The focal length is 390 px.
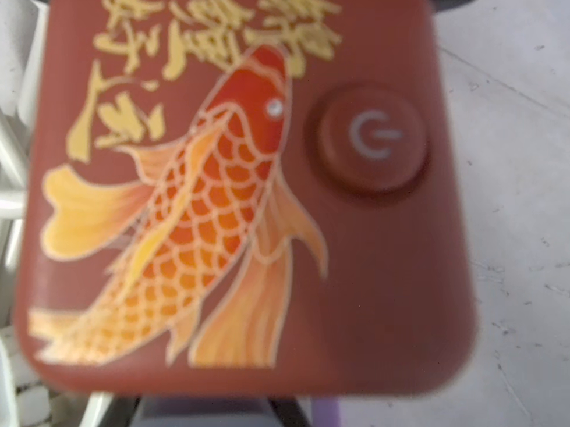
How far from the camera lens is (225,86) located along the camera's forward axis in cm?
5.9

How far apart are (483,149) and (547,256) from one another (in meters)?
0.044

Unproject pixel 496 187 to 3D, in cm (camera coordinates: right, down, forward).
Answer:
(8.0, -1.1, 17.7)

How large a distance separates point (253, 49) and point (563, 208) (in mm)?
168

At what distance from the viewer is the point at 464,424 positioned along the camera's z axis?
0.158 m

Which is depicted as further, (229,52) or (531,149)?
(531,149)

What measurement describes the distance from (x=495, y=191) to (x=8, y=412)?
0.181m

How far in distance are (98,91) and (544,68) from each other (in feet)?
0.651

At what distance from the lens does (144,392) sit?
2.13 inches

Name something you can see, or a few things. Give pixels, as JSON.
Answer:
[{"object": "red socket cube", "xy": [240, 180]}]

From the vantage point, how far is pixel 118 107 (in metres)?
0.056

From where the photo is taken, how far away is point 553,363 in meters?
0.171

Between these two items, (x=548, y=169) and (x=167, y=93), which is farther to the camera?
(x=548, y=169)

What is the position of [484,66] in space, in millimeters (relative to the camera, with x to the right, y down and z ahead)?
(82, -59, 185)

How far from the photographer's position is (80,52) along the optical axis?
0.180ft

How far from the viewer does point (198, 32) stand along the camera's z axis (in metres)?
0.058

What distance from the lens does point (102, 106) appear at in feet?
0.181

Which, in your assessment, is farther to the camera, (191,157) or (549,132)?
(549,132)
